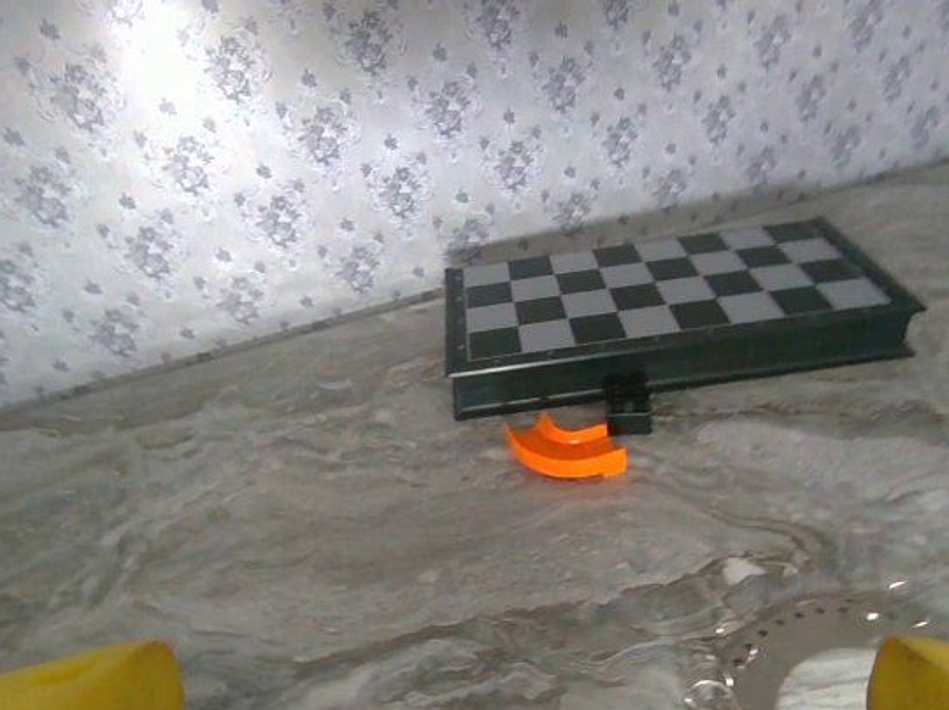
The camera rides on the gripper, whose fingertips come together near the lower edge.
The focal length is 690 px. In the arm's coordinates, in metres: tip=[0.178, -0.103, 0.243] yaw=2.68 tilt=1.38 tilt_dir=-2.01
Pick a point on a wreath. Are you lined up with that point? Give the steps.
Wreath: pixel (767, 658)
Going straight down, the gripper lands: below the picture
Error right in the picture ≈ 0.103 m
Error up in the picture ≈ 0.152 m
Picture right, in the arm's axes = (cos(yaw), sin(yaw)) = (cos(2.68), sin(2.68)) = (-0.895, 0.445)
Picture up, in the arm's axes = (-sin(yaw), cos(yaw)) = (-0.445, -0.895)
Move = error right × picture right + error up × picture up = 0.103 × (-0.895, 0.445) + 0.152 × (-0.445, -0.895) = (-0.160, -0.090) m
Target = tip + move = (0.178, -0.103) + (-0.160, -0.090) = (0.018, -0.193) m
Distance to move = √((-0.160)² + (-0.090)²) = 0.184 m
Lined up (within 0.02 m)? 0.184 ≥ 0.02, so no
